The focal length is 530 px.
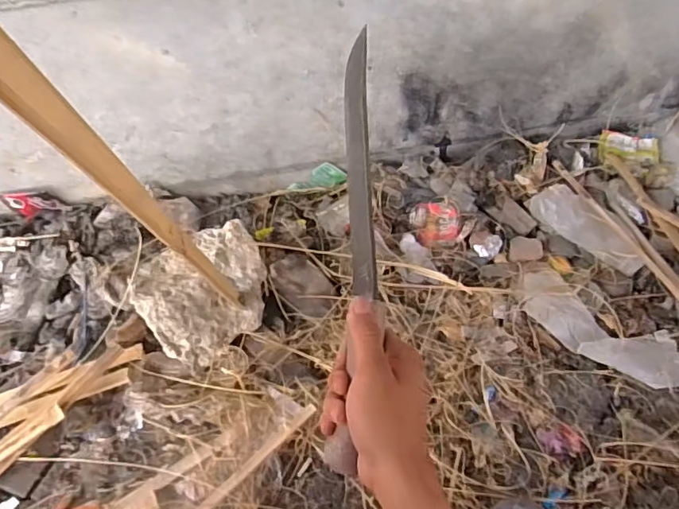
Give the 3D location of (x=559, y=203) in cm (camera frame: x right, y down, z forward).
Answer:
(41.3, -9.5, 98.9)

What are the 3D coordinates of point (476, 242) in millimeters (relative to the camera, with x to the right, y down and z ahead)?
(268, -24, 1027)

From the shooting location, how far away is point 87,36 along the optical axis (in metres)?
0.741

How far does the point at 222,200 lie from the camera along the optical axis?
1.052 m

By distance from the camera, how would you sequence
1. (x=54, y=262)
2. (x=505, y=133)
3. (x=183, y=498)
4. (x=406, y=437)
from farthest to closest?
(x=505, y=133), (x=54, y=262), (x=183, y=498), (x=406, y=437)

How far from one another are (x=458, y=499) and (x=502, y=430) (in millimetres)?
128

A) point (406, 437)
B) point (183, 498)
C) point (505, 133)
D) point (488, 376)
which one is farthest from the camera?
point (505, 133)

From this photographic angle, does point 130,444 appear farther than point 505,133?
No

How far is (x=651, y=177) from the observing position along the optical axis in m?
1.058

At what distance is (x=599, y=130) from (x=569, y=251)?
0.965ft

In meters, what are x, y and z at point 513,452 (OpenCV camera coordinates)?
(0.258, 0.293, 0.781)

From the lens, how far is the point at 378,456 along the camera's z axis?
367 mm

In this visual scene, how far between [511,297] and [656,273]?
26.3 centimetres

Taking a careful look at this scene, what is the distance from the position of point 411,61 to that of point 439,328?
18.08 inches

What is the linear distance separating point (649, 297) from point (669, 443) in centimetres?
26.8

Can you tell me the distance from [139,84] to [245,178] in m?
0.277

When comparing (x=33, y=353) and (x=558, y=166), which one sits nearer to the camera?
(x=33, y=353)

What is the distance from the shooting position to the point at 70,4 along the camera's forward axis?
0.706m

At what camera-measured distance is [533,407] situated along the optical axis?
831 millimetres

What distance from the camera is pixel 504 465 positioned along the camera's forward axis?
755 mm

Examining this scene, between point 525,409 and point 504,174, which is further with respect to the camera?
point 504,174

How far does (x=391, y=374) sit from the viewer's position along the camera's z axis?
38.7 cm

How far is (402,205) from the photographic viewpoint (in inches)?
40.74
